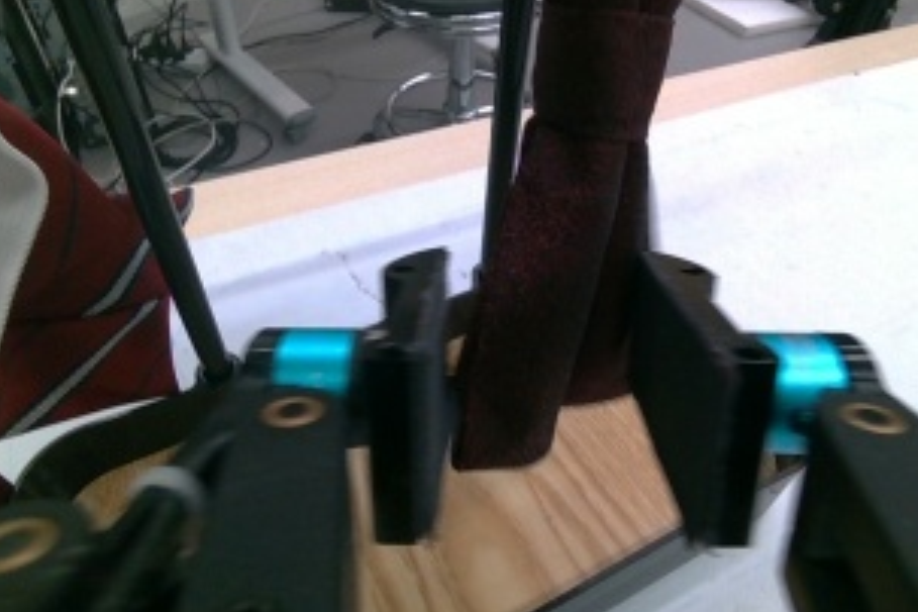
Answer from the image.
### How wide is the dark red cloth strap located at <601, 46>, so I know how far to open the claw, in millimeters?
17

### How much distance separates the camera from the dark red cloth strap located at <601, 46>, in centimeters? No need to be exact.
9

